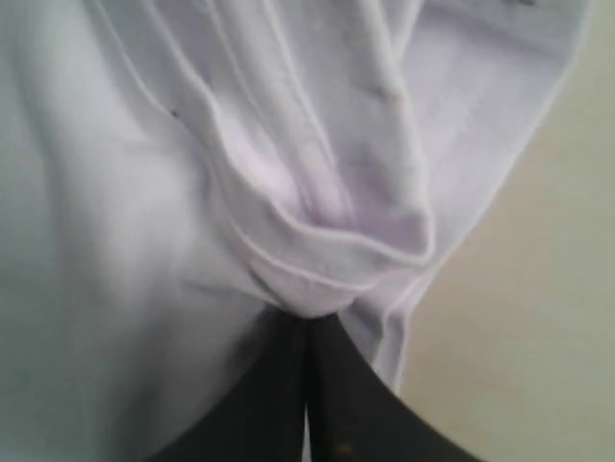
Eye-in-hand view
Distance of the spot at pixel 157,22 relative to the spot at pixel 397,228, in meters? Close to 0.070 m.
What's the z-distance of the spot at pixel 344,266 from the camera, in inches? 4.4 in.
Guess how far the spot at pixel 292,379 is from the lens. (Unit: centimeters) Roughly 8.4 cm.
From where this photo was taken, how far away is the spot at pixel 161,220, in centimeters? 11.6 cm, roughly.
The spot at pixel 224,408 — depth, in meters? The camera is 0.074 m from the spot at pixel 224,408.
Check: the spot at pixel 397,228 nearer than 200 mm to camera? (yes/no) yes
